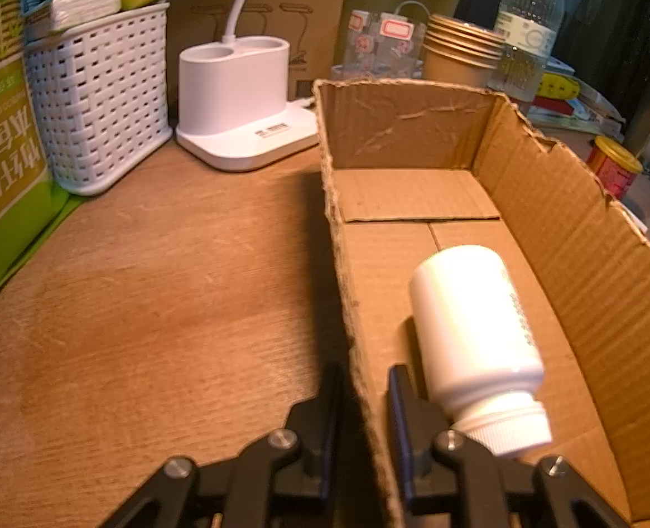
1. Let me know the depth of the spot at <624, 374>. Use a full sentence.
Looking through the camera, the spot at <624, 374> is about 4.0 inches away.
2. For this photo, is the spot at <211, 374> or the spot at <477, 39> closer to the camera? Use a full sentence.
Between the spot at <211, 374> and the spot at <477, 39>, the one closer to the camera is the spot at <211, 374>.
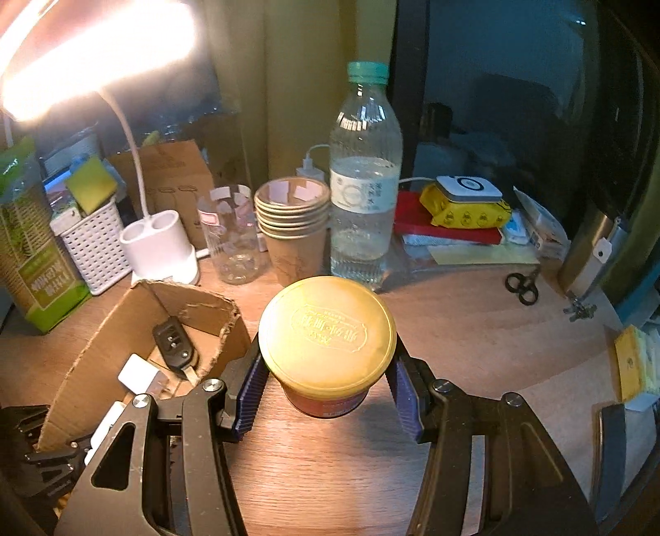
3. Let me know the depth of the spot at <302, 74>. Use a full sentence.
Looking through the camera, the spot at <302, 74> is about 10.8 inches away.
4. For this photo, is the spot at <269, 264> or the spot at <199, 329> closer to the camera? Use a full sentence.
Between the spot at <269, 264> and the spot at <199, 329>, the one closer to the camera is the spot at <199, 329>.
